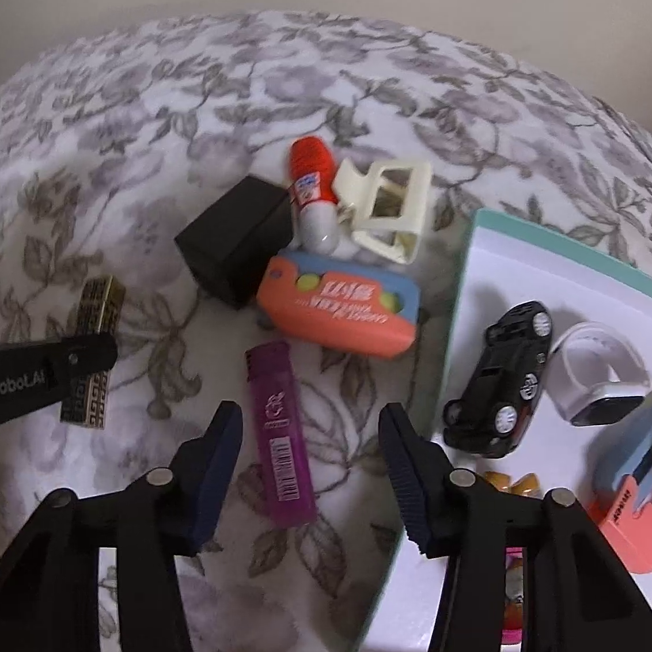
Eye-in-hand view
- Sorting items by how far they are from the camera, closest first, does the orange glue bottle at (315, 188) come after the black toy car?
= yes
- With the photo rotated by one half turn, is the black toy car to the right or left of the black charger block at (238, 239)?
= left
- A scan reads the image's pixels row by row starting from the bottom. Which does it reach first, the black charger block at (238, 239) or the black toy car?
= the black toy car
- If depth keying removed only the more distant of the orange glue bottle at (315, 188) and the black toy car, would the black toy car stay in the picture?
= yes
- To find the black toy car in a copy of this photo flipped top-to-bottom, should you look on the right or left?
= right
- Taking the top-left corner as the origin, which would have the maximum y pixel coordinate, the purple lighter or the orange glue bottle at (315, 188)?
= the purple lighter
